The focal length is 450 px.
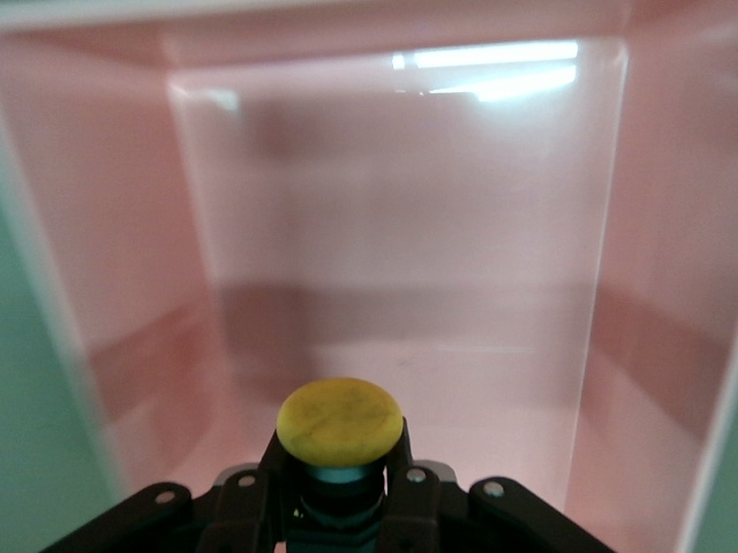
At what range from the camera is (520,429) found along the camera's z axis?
0.275m

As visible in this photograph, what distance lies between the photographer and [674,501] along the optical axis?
0.177 meters

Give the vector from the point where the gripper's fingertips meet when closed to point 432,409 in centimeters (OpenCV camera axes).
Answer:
(4.9, 2.2, 11.4)

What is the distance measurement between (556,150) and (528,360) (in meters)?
0.117

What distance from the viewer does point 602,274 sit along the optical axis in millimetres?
224

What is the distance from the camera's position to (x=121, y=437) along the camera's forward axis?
203 millimetres

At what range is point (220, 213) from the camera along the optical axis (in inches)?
9.66

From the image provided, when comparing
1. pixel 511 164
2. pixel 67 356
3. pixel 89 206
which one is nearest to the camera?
pixel 89 206

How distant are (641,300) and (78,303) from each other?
0.235m

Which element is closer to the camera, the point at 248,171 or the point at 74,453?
the point at 248,171

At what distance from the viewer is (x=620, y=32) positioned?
181 mm

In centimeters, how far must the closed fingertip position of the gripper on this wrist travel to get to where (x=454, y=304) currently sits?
11.1

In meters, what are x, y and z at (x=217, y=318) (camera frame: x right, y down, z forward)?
(-0.094, 0.025, 0.271)

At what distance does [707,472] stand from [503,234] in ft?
0.420

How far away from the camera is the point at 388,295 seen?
0.823 ft

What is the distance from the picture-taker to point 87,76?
0.580 feet

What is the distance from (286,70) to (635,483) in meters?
0.252

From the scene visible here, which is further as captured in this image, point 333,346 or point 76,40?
point 333,346

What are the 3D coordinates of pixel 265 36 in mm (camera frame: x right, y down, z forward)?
(-43, -99, 180)

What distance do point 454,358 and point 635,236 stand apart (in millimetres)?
116

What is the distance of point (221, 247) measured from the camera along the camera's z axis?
0.830 feet

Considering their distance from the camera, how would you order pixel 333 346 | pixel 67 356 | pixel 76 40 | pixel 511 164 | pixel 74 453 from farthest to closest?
pixel 74 453 → pixel 67 356 → pixel 333 346 → pixel 511 164 → pixel 76 40

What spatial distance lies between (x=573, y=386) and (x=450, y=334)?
7.9cm

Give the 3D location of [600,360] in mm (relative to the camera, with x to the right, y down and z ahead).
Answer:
(120, 43, 233)

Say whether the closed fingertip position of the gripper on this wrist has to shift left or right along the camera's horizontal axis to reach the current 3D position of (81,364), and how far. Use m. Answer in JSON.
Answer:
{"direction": "left", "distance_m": 0.109}

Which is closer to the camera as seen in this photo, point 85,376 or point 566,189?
point 85,376

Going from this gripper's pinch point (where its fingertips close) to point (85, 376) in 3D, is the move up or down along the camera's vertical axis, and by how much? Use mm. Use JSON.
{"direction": "up", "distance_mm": 19}
